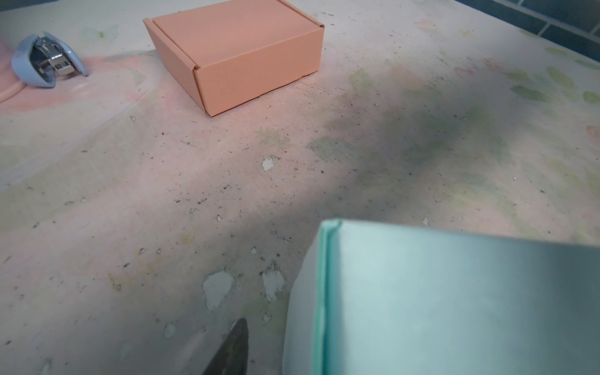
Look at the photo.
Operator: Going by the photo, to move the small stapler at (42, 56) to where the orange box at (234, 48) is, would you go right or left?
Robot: right
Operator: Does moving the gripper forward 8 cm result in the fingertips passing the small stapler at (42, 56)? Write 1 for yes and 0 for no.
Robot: 0
